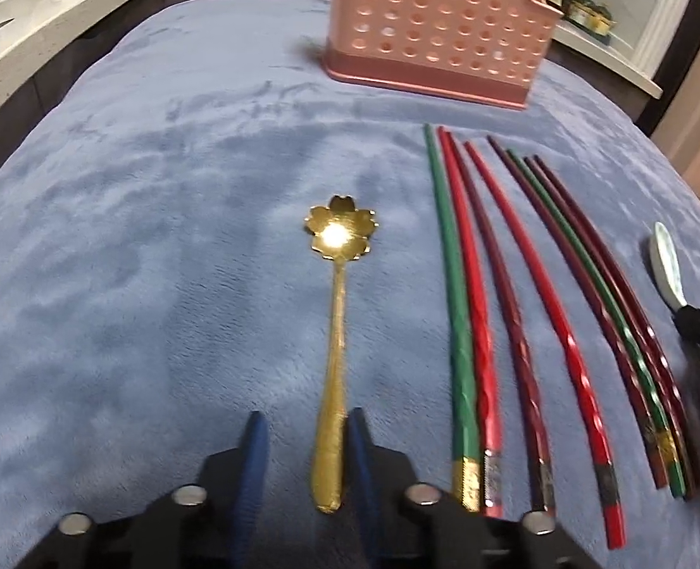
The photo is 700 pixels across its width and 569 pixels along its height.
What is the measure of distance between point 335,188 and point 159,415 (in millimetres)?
129

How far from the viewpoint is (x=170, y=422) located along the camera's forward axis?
4.35 inches

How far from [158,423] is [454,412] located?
0.337 feet

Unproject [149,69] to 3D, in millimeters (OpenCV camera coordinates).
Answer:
(-157, -182, 254)

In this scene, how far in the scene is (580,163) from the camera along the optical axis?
267mm

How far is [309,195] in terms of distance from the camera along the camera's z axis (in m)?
0.179

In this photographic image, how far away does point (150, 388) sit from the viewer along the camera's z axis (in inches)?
4.53

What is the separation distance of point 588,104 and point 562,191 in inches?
10.68

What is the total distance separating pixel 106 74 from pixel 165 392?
0.301 meters

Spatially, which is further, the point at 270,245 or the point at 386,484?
the point at 270,245

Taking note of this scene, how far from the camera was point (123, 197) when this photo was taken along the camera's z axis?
0.156 meters

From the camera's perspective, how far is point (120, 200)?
155mm

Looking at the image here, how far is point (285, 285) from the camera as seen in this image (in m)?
0.147

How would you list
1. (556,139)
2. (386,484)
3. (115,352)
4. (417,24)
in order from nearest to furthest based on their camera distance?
(386,484) → (115,352) → (417,24) → (556,139)

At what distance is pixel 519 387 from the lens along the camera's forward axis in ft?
0.469

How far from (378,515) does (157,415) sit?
0.263 feet

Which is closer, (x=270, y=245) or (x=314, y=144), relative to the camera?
(x=270, y=245)

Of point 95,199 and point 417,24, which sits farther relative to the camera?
point 417,24

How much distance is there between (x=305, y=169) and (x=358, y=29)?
0.142 m

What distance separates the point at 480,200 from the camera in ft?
0.660

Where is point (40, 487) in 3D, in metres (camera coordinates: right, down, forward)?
(-0.101, 0.066, 0.085)

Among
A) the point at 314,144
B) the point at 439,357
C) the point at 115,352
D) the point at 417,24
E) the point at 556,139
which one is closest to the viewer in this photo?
the point at 115,352

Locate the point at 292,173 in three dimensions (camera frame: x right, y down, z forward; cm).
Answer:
(-2.7, -5.6, 18.7)
